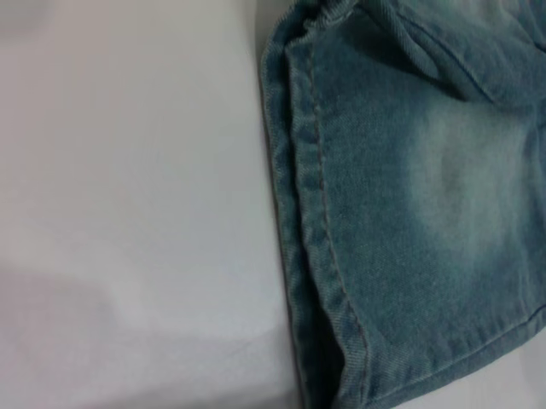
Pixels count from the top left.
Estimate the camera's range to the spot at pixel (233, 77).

About 182 mm from the camera.

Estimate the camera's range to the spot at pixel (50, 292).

About 132 mm from the camera.

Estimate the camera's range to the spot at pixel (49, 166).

About 134 mm from the camera.

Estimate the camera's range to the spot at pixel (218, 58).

About 177 mm from the camera.

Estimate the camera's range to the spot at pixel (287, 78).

About 198 mm from the camera.

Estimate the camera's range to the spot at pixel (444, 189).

About 288 mm from the camera.

